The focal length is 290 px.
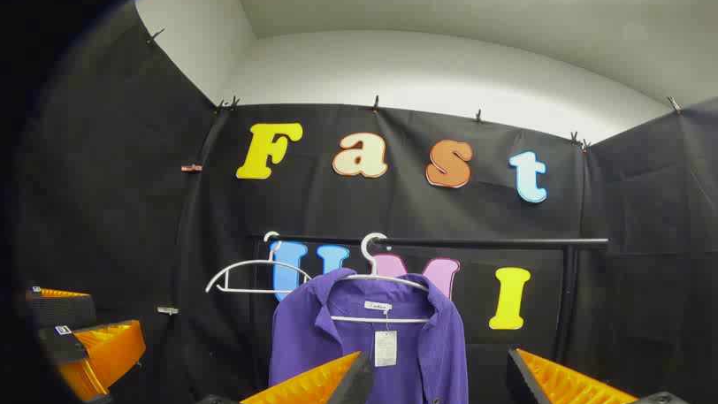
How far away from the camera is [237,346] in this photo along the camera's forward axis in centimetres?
103.7

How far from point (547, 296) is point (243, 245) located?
132.9 centimetres

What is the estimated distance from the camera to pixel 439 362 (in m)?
0.466

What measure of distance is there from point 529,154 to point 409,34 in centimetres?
157.4

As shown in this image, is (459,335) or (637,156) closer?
(459,335)

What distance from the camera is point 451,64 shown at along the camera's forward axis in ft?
5.828

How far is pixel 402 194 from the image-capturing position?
1152mm

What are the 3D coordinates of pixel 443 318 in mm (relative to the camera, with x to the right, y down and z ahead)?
(156, 259, 493)

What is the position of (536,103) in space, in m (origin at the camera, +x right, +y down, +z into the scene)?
(1.175, -0.837, 1.606)

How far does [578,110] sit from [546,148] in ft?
2.930

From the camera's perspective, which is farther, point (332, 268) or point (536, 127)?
point (536, 127)

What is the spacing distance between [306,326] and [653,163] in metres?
1.432

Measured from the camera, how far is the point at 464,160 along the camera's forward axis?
3.923 ft

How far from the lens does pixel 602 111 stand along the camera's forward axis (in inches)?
62.38

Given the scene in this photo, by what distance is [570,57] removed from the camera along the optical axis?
1753mm

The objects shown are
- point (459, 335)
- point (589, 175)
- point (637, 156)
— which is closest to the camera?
point (459, 335)

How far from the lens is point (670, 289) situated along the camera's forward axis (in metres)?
0.462

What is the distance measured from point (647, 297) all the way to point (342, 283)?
105.9 cm

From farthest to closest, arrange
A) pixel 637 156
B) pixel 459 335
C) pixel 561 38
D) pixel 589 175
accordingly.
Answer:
pixel 561 38, pixel 589 175, pixel 637 156, pixel 459 335

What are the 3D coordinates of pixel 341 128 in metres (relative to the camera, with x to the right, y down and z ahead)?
(-0.092, -0.377, 1.262)

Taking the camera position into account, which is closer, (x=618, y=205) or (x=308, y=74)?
(x=618, y=205)

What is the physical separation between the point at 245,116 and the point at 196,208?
0.538 meters

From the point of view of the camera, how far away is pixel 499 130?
1.270 metres
